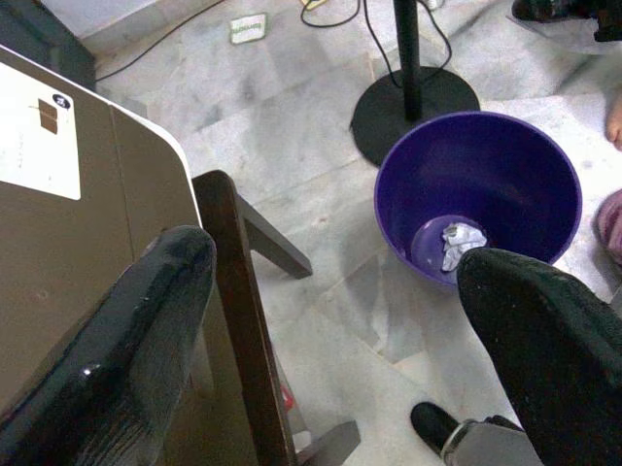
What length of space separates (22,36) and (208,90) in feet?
1.461

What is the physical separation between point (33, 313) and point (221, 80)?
1004 mm

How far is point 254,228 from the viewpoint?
581 mm

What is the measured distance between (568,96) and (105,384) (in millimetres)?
1024

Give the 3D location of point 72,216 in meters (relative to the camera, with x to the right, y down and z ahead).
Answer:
(-0.146, -0.010, 0.236)

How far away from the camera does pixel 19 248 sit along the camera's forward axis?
0.203m

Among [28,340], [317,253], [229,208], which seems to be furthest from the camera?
[317,253]

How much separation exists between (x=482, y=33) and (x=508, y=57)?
0.094 meters

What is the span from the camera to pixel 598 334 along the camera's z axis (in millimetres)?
61

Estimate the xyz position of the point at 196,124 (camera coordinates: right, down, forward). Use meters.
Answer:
(-0.313, -0.289, 1.052)

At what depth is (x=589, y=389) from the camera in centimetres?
6.0

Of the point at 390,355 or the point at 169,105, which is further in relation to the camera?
the point at 169,105

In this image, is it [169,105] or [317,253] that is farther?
[169,105]

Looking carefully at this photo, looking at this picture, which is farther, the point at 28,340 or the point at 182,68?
the point at 182,68

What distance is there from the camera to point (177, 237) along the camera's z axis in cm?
8.6

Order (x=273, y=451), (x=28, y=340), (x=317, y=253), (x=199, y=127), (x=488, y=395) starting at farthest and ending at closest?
(x=199, y=127) > (x=317, y=253) > (x=488, y=395) > (x=273, y=451) > (x=28, y=340)

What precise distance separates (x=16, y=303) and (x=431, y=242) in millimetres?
714

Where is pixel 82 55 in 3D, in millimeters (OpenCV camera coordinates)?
(-690, -528, 1166)

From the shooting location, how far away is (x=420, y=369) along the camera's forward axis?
742mm

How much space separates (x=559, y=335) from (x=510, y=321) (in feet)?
0.048

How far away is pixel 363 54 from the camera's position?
994 mm

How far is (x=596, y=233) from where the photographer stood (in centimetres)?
74.1

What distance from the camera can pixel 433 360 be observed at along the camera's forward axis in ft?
2.429
